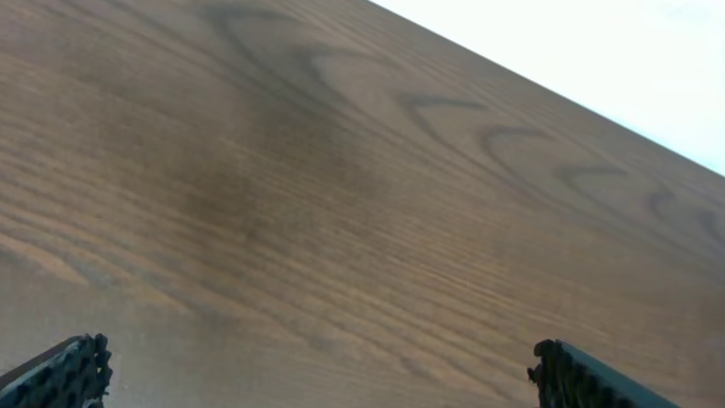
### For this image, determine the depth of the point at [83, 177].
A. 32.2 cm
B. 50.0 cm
A

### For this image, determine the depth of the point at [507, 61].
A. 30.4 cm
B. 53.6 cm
B

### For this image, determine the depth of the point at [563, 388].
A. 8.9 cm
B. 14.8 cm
A

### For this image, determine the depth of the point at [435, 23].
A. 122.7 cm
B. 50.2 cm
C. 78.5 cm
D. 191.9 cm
B

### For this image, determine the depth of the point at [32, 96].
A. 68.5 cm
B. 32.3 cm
B

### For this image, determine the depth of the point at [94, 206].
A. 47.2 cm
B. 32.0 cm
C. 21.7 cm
B

